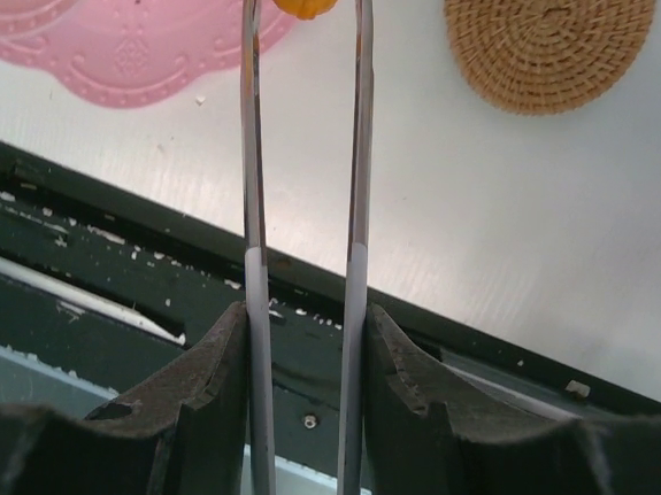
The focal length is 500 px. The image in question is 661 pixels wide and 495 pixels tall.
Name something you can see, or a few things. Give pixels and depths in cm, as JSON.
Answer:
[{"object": "pink stand", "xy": [132, 31], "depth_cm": 27.5}, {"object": "woven coaster", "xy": [550, 31], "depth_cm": 25.4}]

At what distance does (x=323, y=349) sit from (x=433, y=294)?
3.20 inches

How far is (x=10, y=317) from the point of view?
34.9cm

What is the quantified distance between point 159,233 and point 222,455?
25.9cm

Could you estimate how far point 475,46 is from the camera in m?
0.26

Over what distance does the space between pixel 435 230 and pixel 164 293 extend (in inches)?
7.17

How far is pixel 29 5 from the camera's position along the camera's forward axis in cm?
17.6

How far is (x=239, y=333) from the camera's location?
0.12 metres

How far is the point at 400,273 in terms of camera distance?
30.9 centimetres

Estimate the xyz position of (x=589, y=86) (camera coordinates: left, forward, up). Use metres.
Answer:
(-0.133, 0.259, 0.083)

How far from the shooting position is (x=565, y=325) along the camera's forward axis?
1.007 ft

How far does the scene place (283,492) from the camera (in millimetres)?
372

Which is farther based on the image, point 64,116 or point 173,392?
point 64,116

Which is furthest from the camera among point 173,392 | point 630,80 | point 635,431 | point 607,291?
point 607,291

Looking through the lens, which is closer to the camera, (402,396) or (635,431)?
(635,431)

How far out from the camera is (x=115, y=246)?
32.5cm

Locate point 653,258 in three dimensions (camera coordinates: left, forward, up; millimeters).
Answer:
(-185, 288, -7)

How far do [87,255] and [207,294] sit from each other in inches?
3.40
